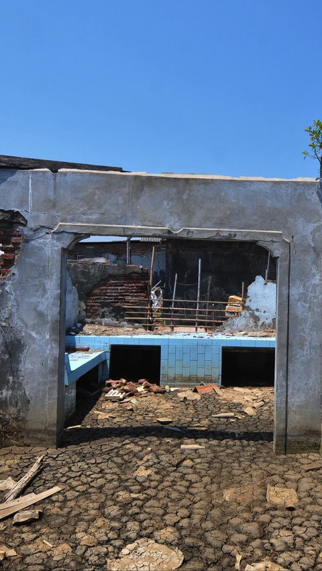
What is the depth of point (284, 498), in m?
3.707
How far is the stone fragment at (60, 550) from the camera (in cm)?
291.0
